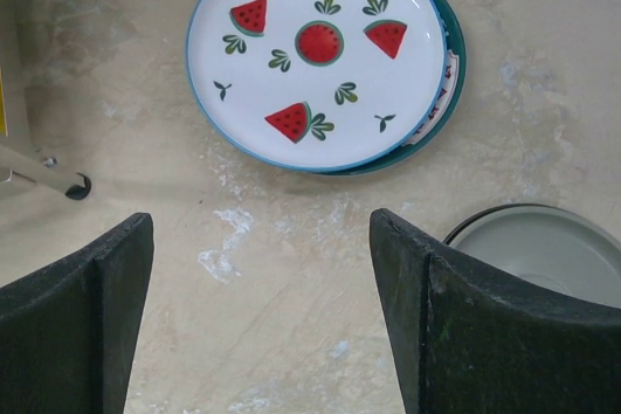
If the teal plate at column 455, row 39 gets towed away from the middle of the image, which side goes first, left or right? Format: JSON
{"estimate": "right"}
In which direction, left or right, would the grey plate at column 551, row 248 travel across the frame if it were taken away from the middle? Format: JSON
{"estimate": "right"}
